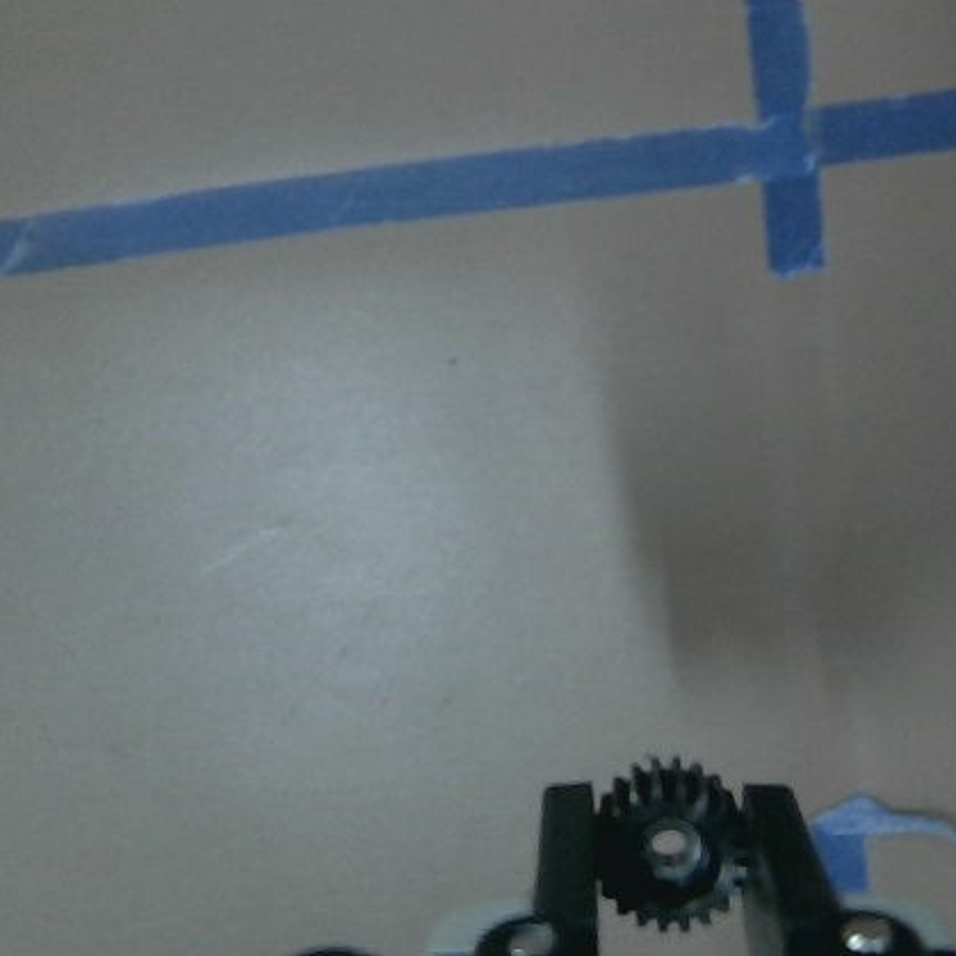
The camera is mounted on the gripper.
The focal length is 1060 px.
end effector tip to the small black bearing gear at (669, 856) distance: 0.016 m.
